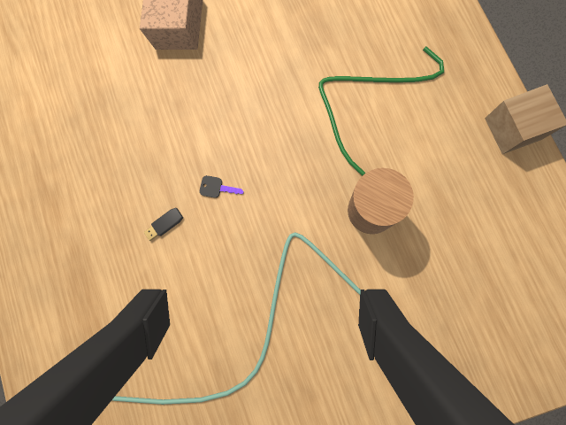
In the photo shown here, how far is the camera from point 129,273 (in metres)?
0.42

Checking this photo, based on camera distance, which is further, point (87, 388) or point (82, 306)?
point (82, 306)

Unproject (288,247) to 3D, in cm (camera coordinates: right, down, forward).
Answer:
(0.6, 3.8, 40.2)

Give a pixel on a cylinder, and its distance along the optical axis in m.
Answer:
(379, 200), 0.320 m

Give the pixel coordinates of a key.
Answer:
(216,187)

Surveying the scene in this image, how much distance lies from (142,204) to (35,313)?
0.17 m

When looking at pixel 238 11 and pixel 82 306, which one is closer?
pixel 82 306

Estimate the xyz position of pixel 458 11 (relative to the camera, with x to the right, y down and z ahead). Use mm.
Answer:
(199, -227, 421)

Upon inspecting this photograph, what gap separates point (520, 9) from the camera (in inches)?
51.46

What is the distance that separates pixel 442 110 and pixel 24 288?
514 millimetres

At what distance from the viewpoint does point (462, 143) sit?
0.40m

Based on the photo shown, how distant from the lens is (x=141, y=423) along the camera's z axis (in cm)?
39.2

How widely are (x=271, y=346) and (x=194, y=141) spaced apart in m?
0.24

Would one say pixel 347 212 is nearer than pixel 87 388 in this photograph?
No

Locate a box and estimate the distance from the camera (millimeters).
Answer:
(172, 23), 410 millimeters

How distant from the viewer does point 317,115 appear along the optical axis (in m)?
0.42

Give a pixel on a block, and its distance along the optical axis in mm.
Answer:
[525, 119], 352 mm

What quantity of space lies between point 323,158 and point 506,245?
8.20 inches

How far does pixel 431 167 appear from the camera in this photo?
1.306 feet

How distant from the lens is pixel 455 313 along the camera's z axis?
0.37 meters

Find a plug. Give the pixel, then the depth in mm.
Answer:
(164,224), 414 mm

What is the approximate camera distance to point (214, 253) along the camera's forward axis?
0.41 m
